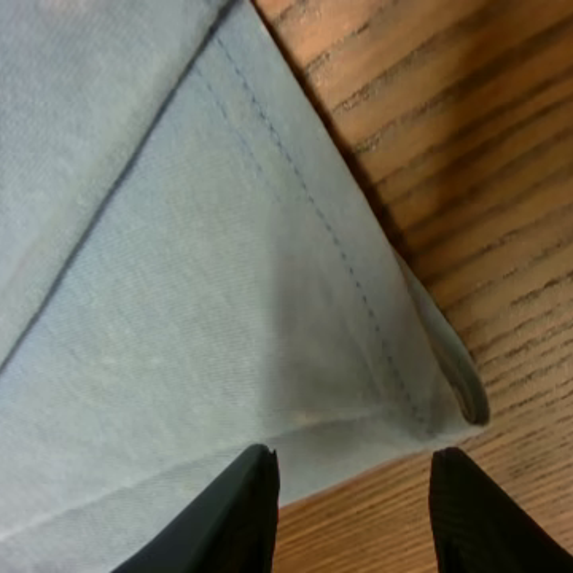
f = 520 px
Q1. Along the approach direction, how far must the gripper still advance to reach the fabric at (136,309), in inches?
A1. 1.5 inches.

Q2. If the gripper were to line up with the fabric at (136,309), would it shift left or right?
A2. Left.

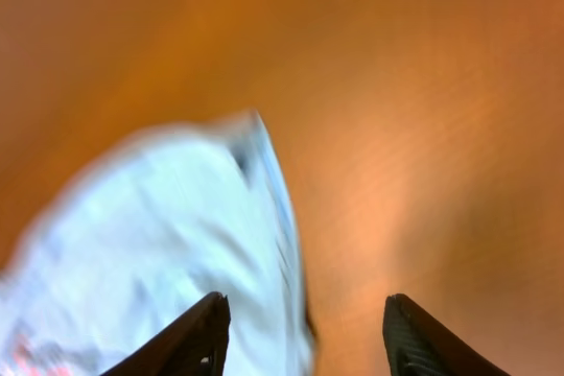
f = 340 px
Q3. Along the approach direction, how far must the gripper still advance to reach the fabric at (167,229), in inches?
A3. 10.1 inches.

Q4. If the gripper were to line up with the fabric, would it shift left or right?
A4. Left.

